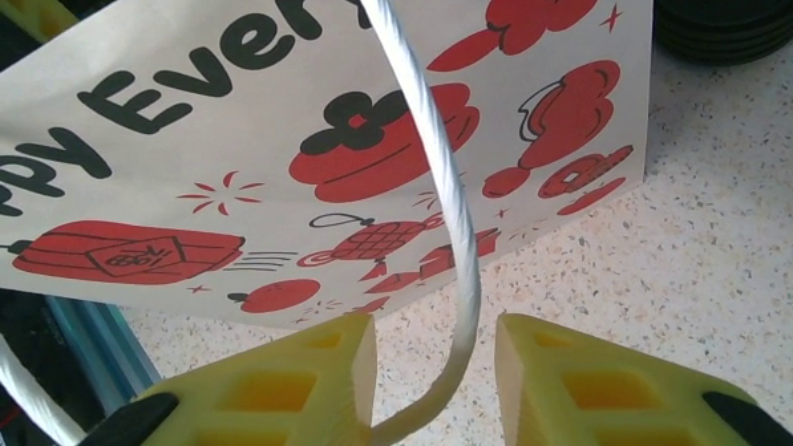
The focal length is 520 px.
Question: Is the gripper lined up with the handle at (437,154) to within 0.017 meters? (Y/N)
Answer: N

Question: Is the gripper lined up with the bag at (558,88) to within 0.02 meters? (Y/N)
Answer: N

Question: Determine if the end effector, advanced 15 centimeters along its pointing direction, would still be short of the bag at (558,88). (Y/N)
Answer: N

